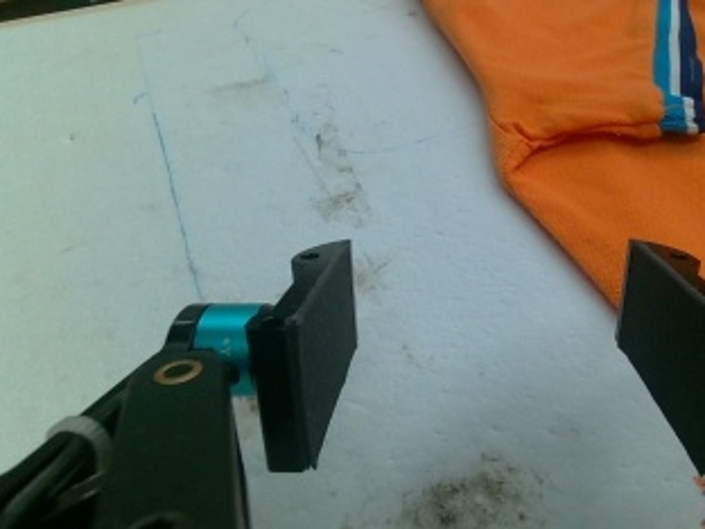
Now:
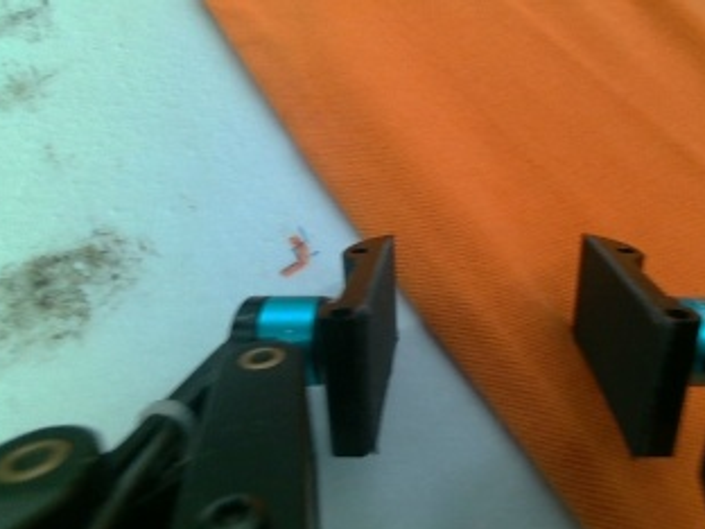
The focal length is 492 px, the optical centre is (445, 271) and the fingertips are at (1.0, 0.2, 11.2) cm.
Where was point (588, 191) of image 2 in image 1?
out of view
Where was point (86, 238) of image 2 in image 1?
[477, 463]
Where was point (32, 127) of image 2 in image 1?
[383, 323]
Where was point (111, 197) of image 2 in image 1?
[487, 412]
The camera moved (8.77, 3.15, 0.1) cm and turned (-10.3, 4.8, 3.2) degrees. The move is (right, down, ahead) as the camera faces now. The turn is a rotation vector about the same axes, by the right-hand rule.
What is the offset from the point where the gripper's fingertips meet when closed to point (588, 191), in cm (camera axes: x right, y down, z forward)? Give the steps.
Same point in image 1: out of view, so can't triangulate
Estimated depth ≈ 13.2 cm
Right of the camera = (x − centre x) × depth / focal length = (588 − 445) × 13.2 / 492 = 3.8 cm
Down from the camera = (y − centre y) × depth / focal length = (191 − 271) × 13.2 / 492 = -2.1 cm
From the fingertips = (right, down, depth) − fingertips = (3.8, -2.1, 13.2) − (1.0, 0.2, 11.2) = (2.8, -2.3, 2.0) cm
Would closing now pinch that exact spot? no
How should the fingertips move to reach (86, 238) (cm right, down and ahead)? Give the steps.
Same point in image 1: (477, 463)
Lens distortion: small
Without the rotation = (477, 463) rotated by (10.3, -4.8, -3.2) degrees = (443, 366)
Shift in x = 443 − 86 = 357 px
Pixels from centre = 443 − 445 = -2 px
Depth = (focal length × move right − pixels from centre × move ahead) / shift = (492 × 8.77 − (-2) × 0.1) / 357 = (4314.84 − (-0.2)) / 357 = 4315.04 / 357 = 12.1 cm
Right of the camera = (x − centre x) × depth / focal length = (86 − 445) × 12.1 / 492 = -8.8 cm
Down from the camera = (y − centre y) × depth / focal length = (238 − 271) × 12.1 / 492 = -0.8 cm
From the fingertips = (right, down, depth) − fingertips = (-8.8, -0.8, 12.1) − (1.0, 0.2, 11.2) = (-9.8, -1.0, 0.9) cm
Would closing now pinch that exact spot? no
